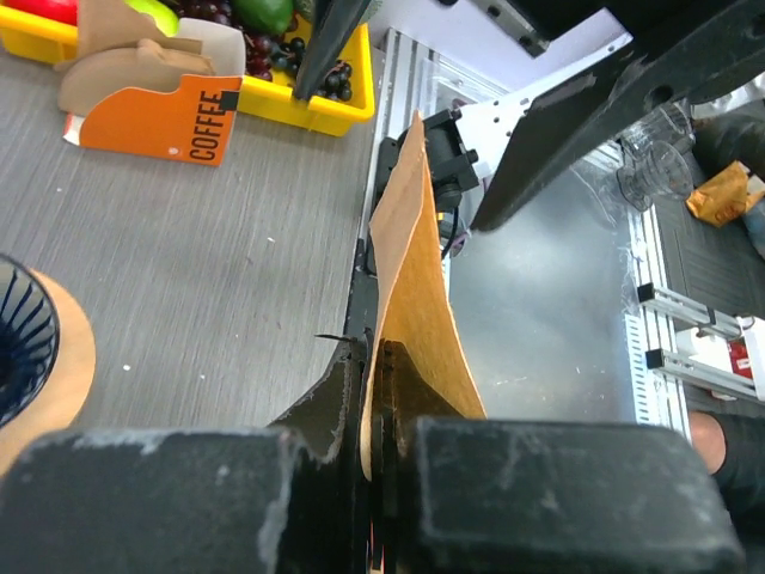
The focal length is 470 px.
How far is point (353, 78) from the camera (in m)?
0.572
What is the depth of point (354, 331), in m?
0.510
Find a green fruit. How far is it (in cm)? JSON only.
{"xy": [269, 17], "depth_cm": 50.4}
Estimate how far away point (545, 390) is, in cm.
61.2
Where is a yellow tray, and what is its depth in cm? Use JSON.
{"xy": [38, 38], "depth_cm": 41.3}
